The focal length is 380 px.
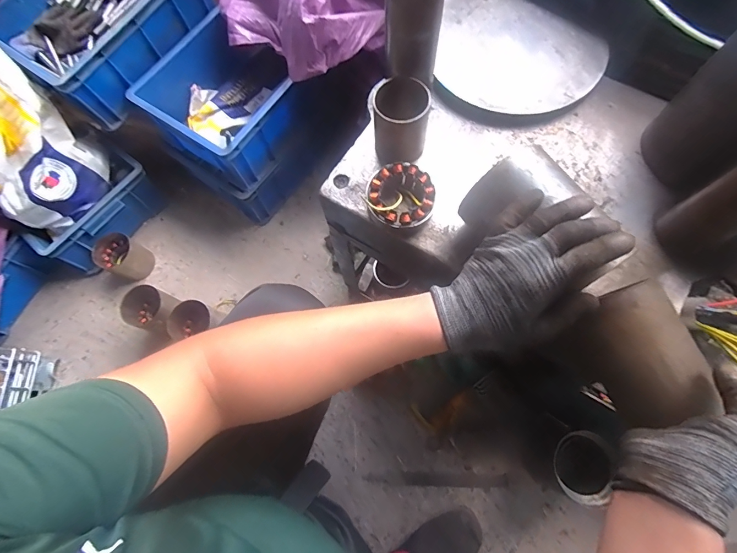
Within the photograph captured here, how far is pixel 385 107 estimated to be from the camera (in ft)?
1.561

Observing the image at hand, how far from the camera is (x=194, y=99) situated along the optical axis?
0.901 meters

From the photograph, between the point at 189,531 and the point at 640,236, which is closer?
the point at 189,531

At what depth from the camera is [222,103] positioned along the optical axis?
90.9 cm

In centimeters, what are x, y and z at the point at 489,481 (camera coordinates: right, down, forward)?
(25.1, 42.4, 78.0)

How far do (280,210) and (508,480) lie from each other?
813 millimetres

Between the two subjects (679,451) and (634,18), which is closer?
(679,451)

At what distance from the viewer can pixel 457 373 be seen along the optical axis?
799mm

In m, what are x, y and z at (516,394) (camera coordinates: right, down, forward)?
(0.309, 0.246, 0.784)

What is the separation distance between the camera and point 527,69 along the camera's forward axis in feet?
1.769

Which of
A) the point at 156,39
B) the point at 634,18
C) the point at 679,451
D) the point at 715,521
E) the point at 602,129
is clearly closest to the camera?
the point at 715,521

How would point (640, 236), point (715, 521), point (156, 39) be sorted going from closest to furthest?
point (715, 521)
point (640, 236)
point (156, 39)

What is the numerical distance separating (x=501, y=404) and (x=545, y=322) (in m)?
0.516

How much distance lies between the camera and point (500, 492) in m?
0.773

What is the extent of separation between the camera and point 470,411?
798 millimetres

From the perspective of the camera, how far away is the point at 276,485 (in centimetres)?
46.5

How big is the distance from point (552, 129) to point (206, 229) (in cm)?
84.6

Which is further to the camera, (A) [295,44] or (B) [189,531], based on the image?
(A) [295,44]

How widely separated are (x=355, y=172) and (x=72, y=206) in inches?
28.13

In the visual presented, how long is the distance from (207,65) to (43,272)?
26.79 inches

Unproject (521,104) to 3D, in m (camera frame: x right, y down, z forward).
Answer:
(0.213, -0.238, 0.522)

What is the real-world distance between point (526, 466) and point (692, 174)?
0.610 meters

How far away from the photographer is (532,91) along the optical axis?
52.6 cm
